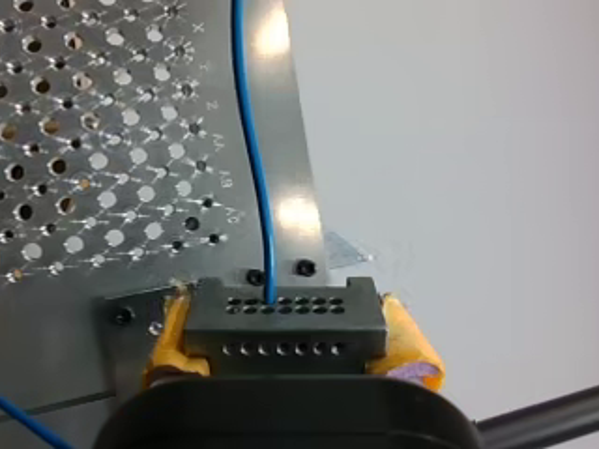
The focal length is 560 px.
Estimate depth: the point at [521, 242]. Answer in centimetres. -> 37.7 cm
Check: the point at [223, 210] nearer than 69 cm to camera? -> yes
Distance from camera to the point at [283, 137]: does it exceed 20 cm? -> yes
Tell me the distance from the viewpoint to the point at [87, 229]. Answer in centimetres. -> 28.4 cm
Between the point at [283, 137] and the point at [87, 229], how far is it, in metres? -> 0.115 m
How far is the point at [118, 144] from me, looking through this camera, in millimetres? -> 288 mm
